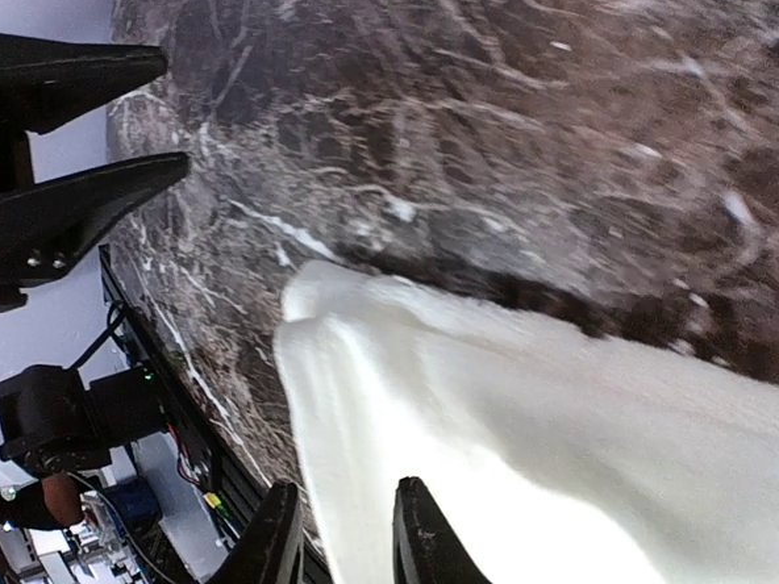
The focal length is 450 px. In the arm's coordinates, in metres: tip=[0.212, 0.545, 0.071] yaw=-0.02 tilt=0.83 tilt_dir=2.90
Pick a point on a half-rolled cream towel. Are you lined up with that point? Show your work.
Half-rolled cream towel: pixel (584, 459)
Where the gripper would land, going straight down: (435, 438)
Error right in the image ≈ 0.039 m
Error up in the image ≈ 0.004 m
Image right, in the arm's axes = (cos(yaw), sin(yaw)) = (cos(-0.02), sin(-0.02)) = (1.000, -0.020)
Image up, in the arm's axes = (-sin(yaw), cos(yaw)) = (0.020, 1.000)
Move = error right · image right + error up · image up = 0.039 · (1.000, -0.020) + 0.004 · (0.020, 1.000) = (0.039, 0.003) m
New position = tip + move = (0.212, 0.545) + (0.039, 0.003) = (0.251, 0.548) m
Length of the move = √(0.039² + 0.003²) = 0.039 m
Lined up (within 0.02 m)? 0.039 ≥ 0.02, so no
